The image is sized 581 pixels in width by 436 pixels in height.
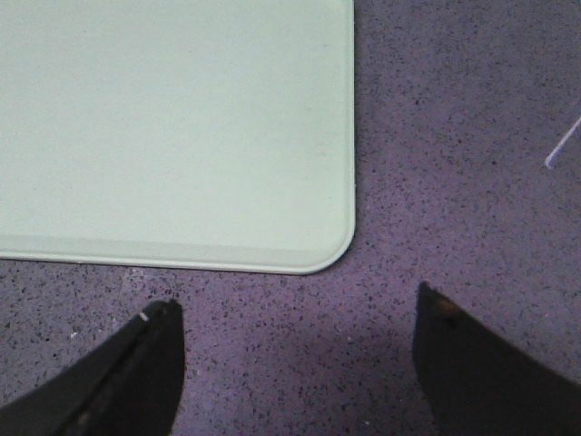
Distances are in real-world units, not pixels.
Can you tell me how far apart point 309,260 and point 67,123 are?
0.198 m

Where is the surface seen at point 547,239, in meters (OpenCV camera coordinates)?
(0.164, 0.020, 0.284)

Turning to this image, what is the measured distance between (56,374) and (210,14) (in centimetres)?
28.8

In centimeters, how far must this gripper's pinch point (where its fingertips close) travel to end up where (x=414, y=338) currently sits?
3.0

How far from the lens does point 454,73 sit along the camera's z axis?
35.0 centimetres

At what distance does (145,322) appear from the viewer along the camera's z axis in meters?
0.099

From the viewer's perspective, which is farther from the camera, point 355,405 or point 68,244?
point 68,244

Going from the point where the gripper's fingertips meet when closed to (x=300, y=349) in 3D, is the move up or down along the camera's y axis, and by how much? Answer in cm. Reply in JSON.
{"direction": "down", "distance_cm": 4.8}

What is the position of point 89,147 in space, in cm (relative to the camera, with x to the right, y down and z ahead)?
(-13.7, -4.1, 31.1)

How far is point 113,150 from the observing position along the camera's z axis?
311 millimetres

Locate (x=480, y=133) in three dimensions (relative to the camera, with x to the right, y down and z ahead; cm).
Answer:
(13.8, -5.3, 32.3)

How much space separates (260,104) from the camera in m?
0.332

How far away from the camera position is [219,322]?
0.854 ft

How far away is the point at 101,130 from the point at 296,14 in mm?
184

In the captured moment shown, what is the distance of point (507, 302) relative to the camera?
0.870ft

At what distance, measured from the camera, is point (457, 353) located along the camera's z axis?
0.293 ft

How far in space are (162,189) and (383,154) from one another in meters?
0.154

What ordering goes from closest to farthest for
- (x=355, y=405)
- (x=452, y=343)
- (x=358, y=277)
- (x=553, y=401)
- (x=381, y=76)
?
(x=553, y=401) → (x=452, y=343) → (x=355, y=405) → (x=358, y=277) → (x=381, y=76)

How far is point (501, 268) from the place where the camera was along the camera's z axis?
27.5 centimetres

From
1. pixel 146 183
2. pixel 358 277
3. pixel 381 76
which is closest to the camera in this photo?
pixel 358 277

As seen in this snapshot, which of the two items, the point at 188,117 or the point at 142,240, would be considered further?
the point at 188,117

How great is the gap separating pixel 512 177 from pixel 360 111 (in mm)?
114

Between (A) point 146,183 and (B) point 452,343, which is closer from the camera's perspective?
(B) point 452,343

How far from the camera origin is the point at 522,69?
13.82 inches

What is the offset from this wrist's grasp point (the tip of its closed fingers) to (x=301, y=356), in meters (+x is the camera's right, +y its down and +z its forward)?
(0.005, 0.051, 0.135)

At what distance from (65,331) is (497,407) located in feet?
0.815

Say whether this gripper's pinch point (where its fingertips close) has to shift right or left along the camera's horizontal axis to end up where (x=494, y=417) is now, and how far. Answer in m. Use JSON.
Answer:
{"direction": "right", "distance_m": 0.031}
